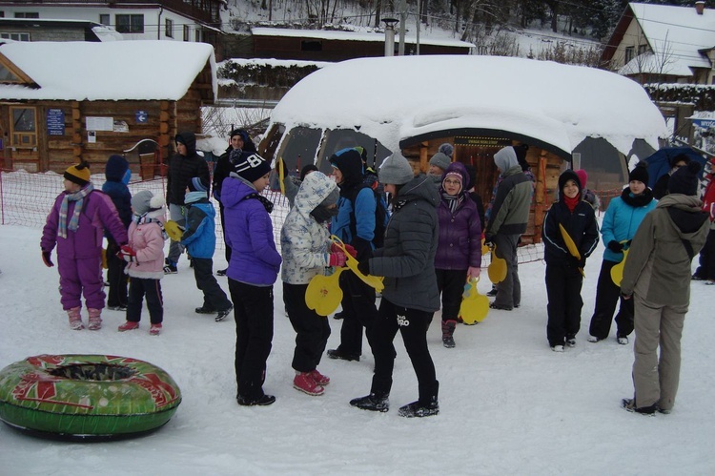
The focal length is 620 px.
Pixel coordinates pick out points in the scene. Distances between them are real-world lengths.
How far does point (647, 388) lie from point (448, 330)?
1952 mm

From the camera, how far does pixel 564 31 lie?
195 feet

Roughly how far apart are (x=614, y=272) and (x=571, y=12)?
193 ft

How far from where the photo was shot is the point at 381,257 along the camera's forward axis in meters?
4.21

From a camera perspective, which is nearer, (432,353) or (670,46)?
(432,353)

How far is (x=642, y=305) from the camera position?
452cm

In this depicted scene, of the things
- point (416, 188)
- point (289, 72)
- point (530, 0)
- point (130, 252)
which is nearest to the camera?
point (416, 188)

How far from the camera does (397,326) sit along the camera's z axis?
4367 millimetres

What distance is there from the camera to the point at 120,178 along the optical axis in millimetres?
6457

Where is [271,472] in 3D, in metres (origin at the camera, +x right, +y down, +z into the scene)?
(-0.48, 1.31, 3.43)

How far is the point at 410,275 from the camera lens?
404cm

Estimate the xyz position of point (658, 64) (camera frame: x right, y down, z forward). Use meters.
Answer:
(17.41, -10.04, 35.62)

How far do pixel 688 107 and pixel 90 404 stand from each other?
1656 centimetres

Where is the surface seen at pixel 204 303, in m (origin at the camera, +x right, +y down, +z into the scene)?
(-1.67, 0.72, 6.73)

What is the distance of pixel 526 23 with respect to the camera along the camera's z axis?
59.8 m

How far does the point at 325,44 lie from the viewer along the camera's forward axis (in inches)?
1594

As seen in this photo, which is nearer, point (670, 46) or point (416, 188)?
point (416, 188)

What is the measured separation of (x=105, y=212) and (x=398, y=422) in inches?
131

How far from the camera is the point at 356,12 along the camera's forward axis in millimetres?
55812

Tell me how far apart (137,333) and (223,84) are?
95.6 feet

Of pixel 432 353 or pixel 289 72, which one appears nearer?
pixel 432 353

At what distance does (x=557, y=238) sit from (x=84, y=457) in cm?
428

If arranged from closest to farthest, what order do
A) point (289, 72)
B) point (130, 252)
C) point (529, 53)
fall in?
point (130, 252), point (289, 72), point (529, 53)
